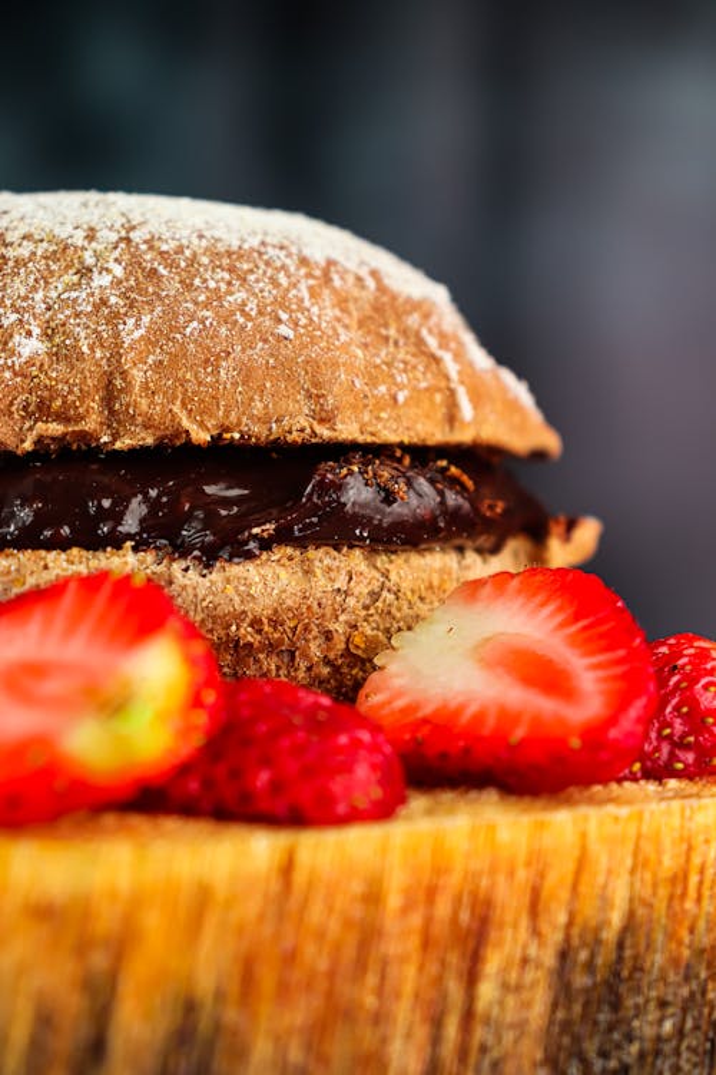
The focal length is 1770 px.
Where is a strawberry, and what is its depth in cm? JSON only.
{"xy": [519, 685], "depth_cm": 22.1}
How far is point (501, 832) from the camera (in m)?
0.21
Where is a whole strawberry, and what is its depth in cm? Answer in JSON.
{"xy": [288, 763], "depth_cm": 20.0}
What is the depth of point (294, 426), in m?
0.25
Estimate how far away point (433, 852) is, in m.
0.20
